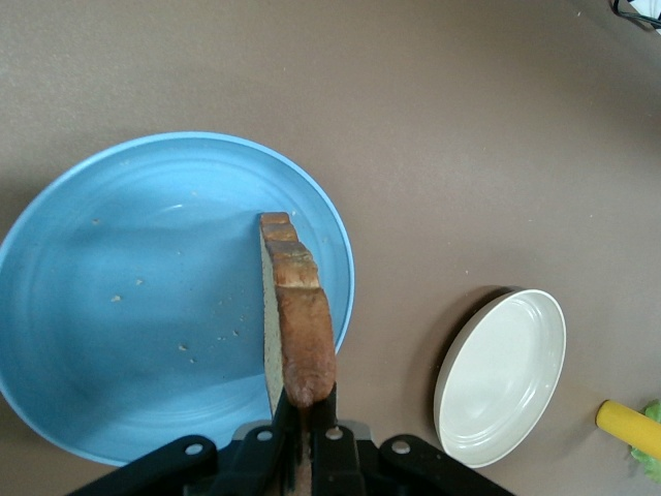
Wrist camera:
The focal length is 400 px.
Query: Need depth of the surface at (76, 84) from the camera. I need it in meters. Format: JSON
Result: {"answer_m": 0.20}
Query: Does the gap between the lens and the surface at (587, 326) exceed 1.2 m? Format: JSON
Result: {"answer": false}
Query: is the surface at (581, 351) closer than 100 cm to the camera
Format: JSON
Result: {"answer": true}
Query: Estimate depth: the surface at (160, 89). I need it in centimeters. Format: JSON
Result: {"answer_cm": 22}
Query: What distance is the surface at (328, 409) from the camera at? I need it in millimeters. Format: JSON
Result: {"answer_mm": 135}
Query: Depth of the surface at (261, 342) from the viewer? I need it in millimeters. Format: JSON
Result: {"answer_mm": 276}
